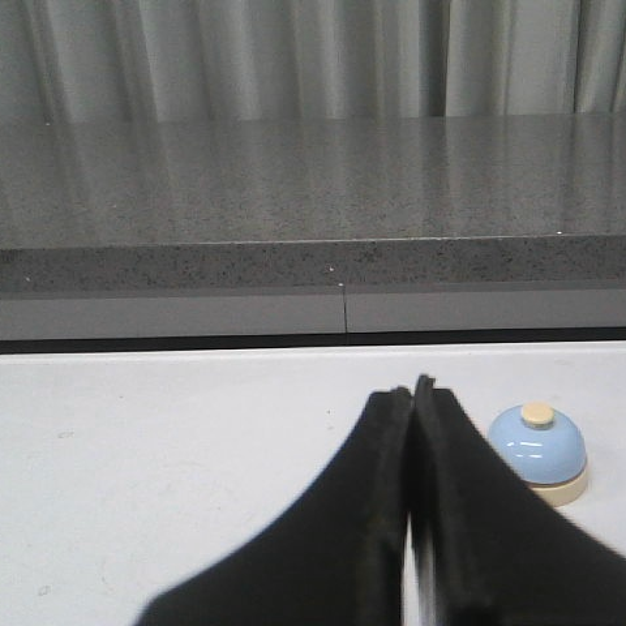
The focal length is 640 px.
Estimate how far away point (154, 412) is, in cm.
46.3
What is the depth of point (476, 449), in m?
0.09
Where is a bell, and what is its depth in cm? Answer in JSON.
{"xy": [541, 450], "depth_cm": 36.5}
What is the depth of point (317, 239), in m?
0.51
